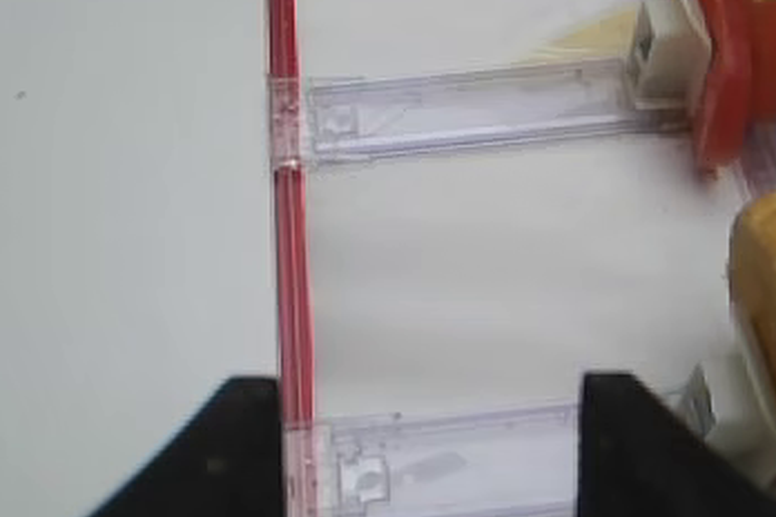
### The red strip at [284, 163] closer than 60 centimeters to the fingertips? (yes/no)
yes

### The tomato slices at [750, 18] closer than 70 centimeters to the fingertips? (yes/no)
yes

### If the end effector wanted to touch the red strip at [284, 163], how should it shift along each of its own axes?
left by 4.9 centimeters / down by 6.1 centimeters / forward by 27.0 centimeters

